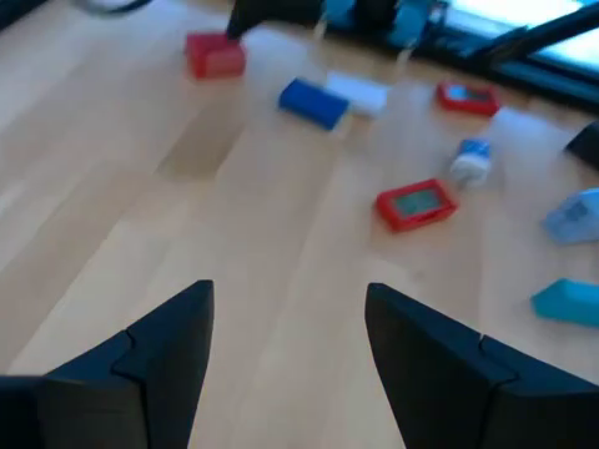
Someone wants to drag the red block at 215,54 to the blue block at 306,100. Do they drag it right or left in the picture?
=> right
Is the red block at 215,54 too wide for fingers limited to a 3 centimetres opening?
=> yes
